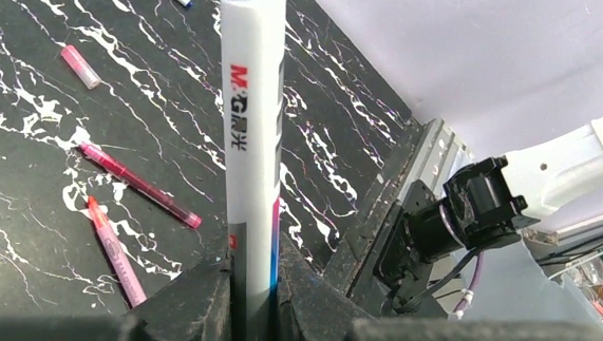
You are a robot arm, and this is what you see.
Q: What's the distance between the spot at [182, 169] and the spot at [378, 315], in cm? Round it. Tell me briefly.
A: The spot at [182, 169] and the spot at [378, 315] sit about 26 cm from each other.
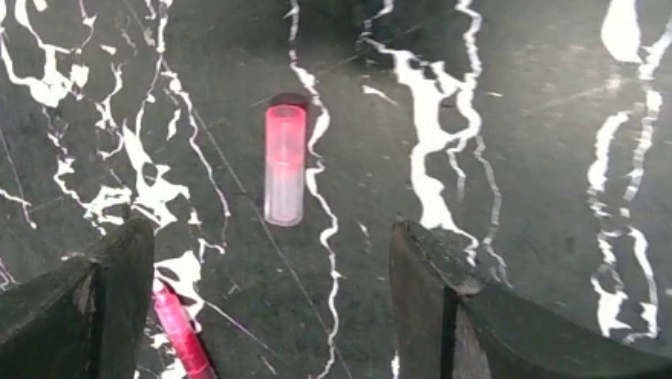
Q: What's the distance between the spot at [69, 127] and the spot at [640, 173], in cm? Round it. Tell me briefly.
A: The spot at [69, 127] and the spot at [640, 173] sit about 19 cm from each other.
